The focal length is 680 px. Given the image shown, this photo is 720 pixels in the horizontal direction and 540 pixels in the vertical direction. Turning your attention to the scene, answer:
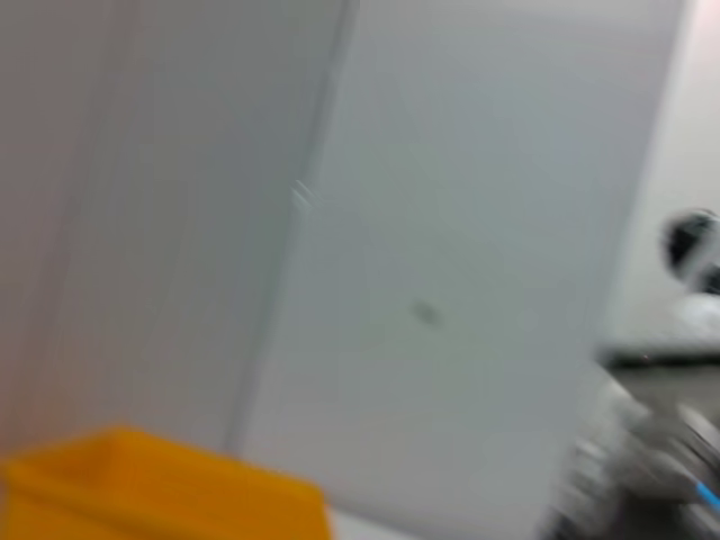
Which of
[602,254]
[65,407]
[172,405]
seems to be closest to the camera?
[65,407]

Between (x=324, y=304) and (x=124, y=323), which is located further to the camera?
(x=324, y=304)

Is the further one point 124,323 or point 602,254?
point 602,254

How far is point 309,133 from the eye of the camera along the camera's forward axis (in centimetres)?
81.9

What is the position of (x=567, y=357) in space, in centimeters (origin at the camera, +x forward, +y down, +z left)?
(79.5, 9.7, -24.8)

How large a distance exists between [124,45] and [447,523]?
62.6 cm

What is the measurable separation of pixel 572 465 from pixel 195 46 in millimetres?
599

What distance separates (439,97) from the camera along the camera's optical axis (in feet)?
2.78

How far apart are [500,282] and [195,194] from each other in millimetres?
383

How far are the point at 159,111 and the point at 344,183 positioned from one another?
353mm

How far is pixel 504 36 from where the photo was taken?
834mm

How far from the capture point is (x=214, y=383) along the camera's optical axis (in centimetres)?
73.0

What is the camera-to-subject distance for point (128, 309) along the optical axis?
1.844 feet

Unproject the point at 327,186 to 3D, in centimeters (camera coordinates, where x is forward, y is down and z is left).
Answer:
(87.0, -11.0, 3.1)

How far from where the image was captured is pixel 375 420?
84.0cm

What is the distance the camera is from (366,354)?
846 millimetres

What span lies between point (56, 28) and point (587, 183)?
1.936 ft

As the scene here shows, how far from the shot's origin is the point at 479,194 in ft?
2.71

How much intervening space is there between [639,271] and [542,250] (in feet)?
5.43

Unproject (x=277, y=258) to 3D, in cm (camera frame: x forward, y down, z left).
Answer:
(81.1, -1.7, 8.9)

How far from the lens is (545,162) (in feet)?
2.67

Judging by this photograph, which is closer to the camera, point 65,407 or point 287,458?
point 65,407

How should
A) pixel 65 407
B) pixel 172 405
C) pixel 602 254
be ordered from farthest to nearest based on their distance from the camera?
pixel 602 254, pixel 172 405, pixel 65 407
